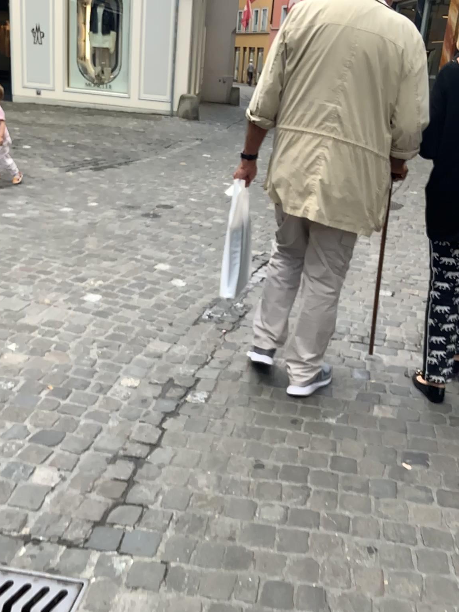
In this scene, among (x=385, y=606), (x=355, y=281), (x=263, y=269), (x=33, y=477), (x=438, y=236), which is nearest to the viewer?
(x=385, y=606)

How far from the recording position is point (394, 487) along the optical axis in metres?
2.05

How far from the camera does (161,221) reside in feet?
16.2

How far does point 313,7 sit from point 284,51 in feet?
0.57

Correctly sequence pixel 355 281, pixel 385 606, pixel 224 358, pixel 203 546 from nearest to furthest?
1. pixel 385 606
2. pixel 203 546
3. pixel 224 358
4. pixel 355 281

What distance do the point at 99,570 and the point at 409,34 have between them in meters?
1.93

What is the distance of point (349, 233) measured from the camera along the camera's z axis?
7.73 ft

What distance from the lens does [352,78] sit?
2117 millimetres

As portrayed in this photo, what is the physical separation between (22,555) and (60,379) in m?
0.94

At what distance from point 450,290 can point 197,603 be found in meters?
1.59

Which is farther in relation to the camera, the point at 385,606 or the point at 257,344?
the point at 257,344

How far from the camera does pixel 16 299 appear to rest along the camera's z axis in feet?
10.8

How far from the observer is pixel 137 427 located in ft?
7.65

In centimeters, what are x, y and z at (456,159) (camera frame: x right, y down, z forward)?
(82, -53, 229)

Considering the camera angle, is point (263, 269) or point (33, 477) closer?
point (33, 477)

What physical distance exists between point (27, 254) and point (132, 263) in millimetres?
644

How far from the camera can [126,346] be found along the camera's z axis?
293cm

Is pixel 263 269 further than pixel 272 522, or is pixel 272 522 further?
pixel 263 269

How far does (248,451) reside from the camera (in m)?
2.22

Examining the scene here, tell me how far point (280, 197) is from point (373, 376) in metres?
0.96

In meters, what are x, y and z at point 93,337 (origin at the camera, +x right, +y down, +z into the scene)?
(-0.63, 0.15, 2.98)

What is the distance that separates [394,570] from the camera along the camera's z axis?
1706mm

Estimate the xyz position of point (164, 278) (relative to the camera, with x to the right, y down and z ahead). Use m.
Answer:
(-0.39, -0.17, 3.84)
